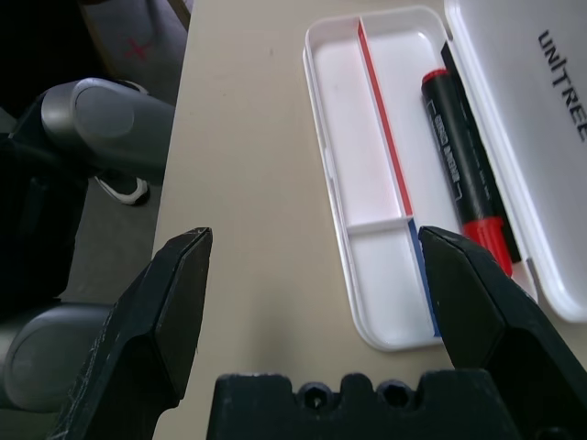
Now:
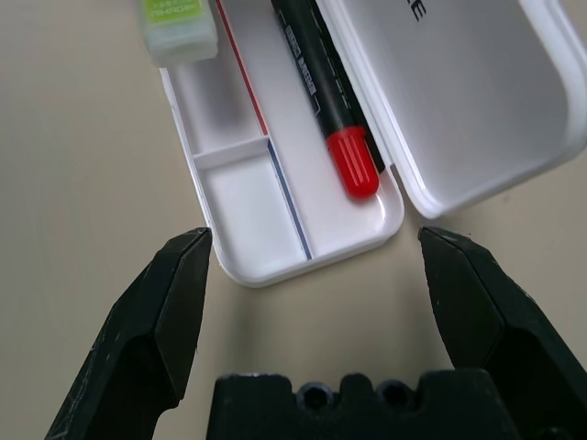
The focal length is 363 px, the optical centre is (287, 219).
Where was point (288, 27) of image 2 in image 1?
[438, 116]
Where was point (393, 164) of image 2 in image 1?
[529, 258]
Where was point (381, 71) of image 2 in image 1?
[528, 171]
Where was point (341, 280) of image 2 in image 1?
hidden
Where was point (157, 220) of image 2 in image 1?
[305, 276]
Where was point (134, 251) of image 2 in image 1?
[284, 299]
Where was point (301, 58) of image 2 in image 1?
[447, 146]
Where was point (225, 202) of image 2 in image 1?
[365, 269]
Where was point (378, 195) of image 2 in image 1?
hidden
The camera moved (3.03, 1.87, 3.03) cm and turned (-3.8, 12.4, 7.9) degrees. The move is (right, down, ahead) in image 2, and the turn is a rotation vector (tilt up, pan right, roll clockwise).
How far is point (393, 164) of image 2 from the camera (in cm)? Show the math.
Match in image 1: (529, 258)
Lens distortion: small
Without the rotation = (529, 258) rotated by (3.8, -12.4, -7.9) degrees = (429, 206)
Disparity in y = 206 - 164 = 42 px
Pixels from centre = 206 - 219 = -13 px
Depth = (focal length * move down - pixels from centre * move ahead) / disparity = (363 * 1.87 - (-13) * 3.03) / 42 = (678.81 - (-39.39)) / 42 = 718.2 / 42 = 17.1 cm
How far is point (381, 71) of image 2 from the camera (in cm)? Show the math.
Match in image 1: (528, 171)
Lens distortion: small
Without the rotation = (528, 171) rotated by (3.8, -12.4, -7.9) degrees = (421, 128)
Disparity in y = 128 - 71 = 57 px
Pixels from centre = 128 - 219 = -91 px
Depth = (focal length * move down - pixels from centre * move ahead) / disparity = (363 * 1.87 - (-91) * 3.03) / 57 = (678.81 - (-275.73)) / 57 = 954.54 / 57 = 16.7 cm
